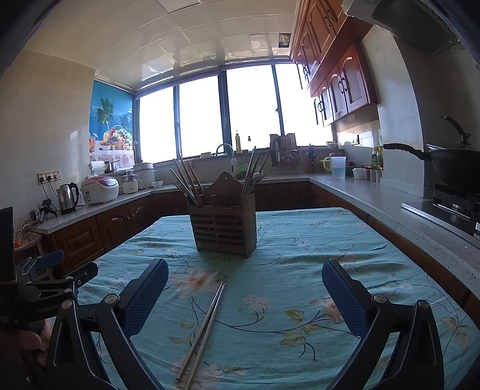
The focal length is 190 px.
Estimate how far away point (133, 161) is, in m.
2.143
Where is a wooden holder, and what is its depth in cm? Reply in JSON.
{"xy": [220, 228], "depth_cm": 39.8}
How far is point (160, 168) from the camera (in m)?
2.111
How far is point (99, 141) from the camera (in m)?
1.501
